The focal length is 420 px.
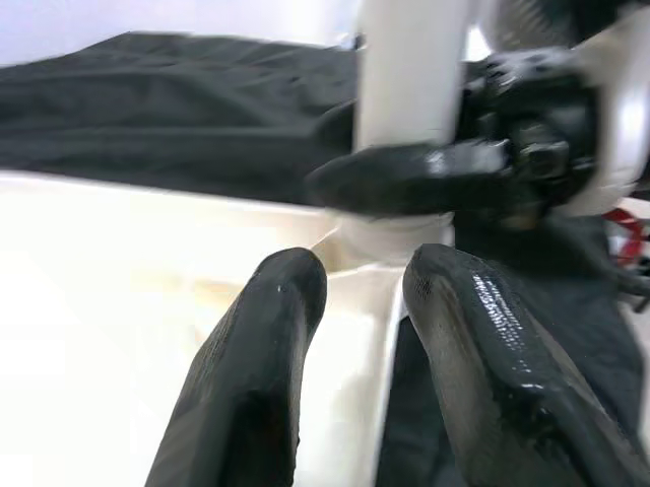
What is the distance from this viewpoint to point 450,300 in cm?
7.0

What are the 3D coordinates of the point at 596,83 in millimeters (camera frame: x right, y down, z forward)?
(90, -54, 138)

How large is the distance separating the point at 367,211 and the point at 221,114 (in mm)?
263

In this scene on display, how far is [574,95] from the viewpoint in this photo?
0.466ft

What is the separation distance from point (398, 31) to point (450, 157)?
0.05 m

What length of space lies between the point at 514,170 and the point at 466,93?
0.04 meters

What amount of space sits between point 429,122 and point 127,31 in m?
0.62

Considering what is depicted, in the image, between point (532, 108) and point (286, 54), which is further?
point (286, 54)

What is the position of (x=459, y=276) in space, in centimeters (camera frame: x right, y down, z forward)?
(2.3, 0.6, 7.2)

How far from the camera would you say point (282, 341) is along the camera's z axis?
63mm

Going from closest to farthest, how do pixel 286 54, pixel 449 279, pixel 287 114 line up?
pixel 449 279 < pixel 287 114 < pixel 286 54

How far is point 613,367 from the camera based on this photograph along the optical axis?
19.7cm

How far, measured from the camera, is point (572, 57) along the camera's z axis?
145 mm

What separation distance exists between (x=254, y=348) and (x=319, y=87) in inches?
15.75

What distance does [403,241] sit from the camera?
6.91 inches

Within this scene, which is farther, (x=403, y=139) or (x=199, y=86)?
(x=199, y=86)

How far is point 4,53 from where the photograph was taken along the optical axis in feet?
1.52

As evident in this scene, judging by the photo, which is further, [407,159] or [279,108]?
[279,108]

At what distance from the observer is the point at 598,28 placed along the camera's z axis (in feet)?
0.44

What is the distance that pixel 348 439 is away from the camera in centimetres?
15.6

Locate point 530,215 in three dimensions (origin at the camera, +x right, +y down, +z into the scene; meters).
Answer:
(0.078, -0.011, 0.160)

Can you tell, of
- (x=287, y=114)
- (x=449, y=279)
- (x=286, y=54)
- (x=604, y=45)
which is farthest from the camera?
(x=286, y=54)
